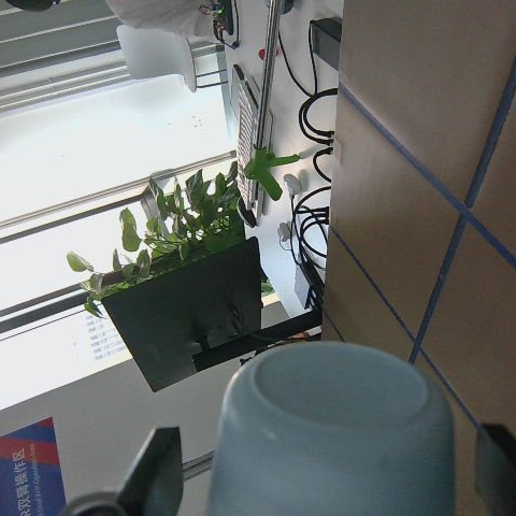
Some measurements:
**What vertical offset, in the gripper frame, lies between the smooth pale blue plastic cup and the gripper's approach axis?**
Up 0.7 inches.

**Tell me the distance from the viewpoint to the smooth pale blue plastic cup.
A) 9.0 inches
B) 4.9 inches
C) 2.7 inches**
B

